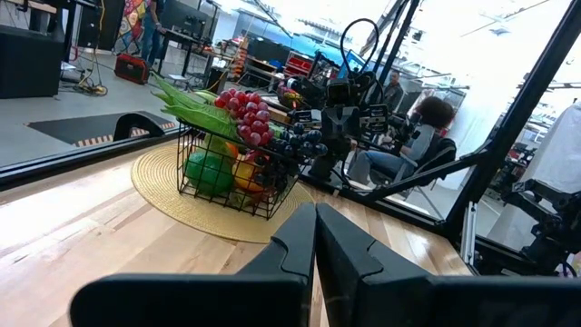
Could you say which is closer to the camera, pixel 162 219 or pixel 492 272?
pixel 162 219

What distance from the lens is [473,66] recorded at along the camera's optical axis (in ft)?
15.294

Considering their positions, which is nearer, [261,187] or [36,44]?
[261,187]

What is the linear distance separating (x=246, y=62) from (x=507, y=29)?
13.929 feet

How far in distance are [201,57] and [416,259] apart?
18.948 ft

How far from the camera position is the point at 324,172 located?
29.60 inches

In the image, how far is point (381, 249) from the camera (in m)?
0.069

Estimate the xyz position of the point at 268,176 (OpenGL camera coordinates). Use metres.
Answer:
(-0.039, -0.018, -0.484)

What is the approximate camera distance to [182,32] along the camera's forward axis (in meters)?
5.136

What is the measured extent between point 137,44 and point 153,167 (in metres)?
5.522

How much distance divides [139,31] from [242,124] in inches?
220.52

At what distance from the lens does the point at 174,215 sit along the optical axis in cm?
41.9

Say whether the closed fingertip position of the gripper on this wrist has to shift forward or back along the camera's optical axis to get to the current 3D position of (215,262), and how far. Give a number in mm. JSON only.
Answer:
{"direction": "forward", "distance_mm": 253}

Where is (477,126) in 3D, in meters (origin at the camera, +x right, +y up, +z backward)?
(2.906, 0.613, -4.562)

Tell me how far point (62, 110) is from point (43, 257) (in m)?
3.192

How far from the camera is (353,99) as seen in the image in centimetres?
62.7

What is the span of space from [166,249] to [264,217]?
0.606 feet

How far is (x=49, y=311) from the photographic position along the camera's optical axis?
0.241m

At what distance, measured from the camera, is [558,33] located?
0.600 metres

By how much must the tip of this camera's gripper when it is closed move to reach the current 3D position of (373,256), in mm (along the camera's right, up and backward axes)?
(8, -1, 44)

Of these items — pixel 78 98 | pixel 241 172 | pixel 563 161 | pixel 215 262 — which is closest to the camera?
pixel 215 262

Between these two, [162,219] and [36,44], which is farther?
[36,44]

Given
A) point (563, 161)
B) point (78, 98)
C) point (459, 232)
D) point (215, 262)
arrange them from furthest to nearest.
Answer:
1. point (78, 98)
2. point (563, 161)
3. point (459, 232)
4. point (215, 262)

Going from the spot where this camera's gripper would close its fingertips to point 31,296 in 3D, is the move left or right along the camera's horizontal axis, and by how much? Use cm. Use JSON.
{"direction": "left", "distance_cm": 23.1}

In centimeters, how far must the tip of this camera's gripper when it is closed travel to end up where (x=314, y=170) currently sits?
65.0

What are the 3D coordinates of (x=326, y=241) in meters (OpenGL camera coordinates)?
(0.010, -0.021, -0.083)

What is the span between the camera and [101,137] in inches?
99.54
